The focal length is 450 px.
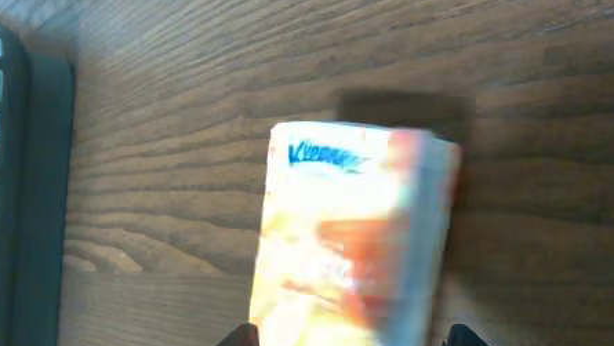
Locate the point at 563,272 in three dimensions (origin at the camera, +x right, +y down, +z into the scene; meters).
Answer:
(0.064, 0.025, 0.105)

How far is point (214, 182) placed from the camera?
214 mm

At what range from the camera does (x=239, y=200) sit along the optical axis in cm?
19.9

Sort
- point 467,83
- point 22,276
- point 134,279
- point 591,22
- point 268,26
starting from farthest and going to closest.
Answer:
point 22,276 → point 134,279 → point 268,26 → point 467,83 → point 591,22

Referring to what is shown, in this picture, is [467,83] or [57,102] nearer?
[467,83]

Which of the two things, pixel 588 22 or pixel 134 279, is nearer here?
pixel 588 22

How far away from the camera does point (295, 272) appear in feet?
0.418

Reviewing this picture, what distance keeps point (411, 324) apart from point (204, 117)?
0.149 meters

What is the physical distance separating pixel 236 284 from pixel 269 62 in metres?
0.096

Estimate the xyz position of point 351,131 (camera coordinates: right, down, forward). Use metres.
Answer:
(0.012, -0.011, 0.122)

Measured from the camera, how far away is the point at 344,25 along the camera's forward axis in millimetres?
165

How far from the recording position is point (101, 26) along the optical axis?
12.87 inches

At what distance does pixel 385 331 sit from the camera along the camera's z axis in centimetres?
11.3

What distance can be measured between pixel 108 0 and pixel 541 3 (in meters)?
0.293

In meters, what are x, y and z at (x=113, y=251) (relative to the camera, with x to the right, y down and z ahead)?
(-0.117, 0.048, 0.282)

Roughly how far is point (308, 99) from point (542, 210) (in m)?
0.096

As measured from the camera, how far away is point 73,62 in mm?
358

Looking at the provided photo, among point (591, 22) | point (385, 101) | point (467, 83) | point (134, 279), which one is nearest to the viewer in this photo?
point (591, 22)

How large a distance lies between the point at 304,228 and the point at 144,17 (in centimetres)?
21.1

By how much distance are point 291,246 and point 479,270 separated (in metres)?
0.053

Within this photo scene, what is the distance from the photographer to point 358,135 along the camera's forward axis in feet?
0.396

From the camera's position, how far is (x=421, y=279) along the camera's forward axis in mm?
118

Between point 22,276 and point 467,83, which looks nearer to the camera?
point 467,83
